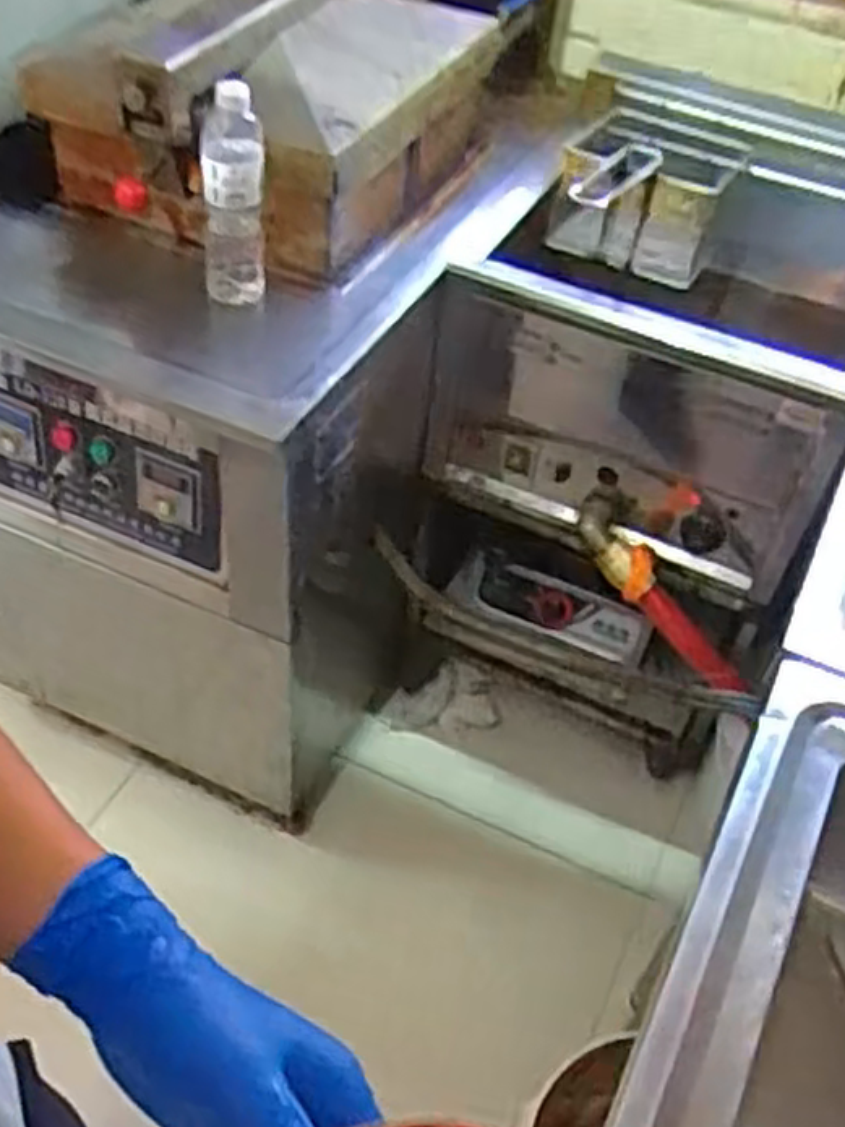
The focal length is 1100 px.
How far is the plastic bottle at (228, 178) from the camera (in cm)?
115.3
